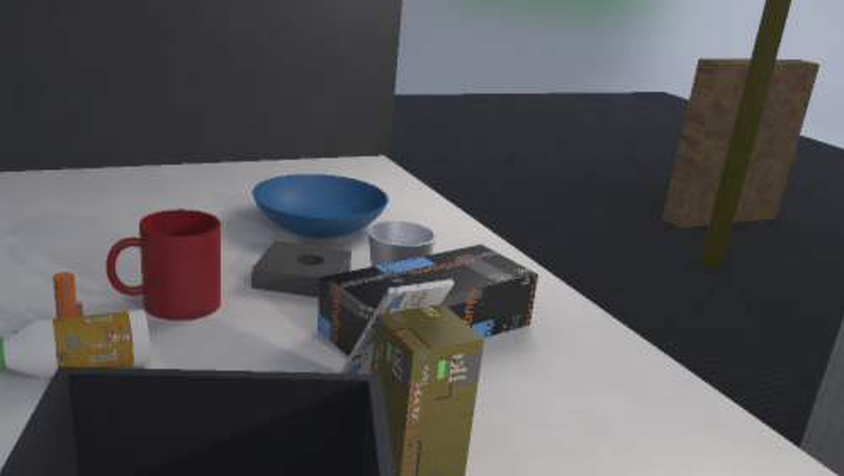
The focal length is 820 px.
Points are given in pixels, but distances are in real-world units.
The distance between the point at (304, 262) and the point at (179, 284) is 19 cm.
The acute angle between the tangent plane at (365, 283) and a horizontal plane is 0°.
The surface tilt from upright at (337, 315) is 0°.
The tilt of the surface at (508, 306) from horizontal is 90°.
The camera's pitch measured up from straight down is 69°.
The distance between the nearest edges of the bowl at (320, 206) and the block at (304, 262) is 5 cm.
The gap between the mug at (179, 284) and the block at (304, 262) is 4 cm.
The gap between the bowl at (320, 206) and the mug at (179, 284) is 16 cm.
